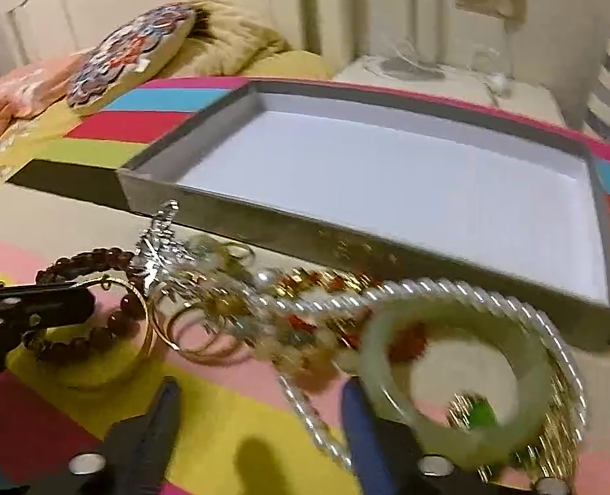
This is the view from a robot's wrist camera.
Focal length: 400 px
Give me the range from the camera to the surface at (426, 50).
92.5 cm
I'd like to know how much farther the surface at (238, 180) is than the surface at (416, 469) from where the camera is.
19.7 cm
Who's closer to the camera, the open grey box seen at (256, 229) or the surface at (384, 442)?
the surface at (384, 442)
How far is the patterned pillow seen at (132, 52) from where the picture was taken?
72.9 cm
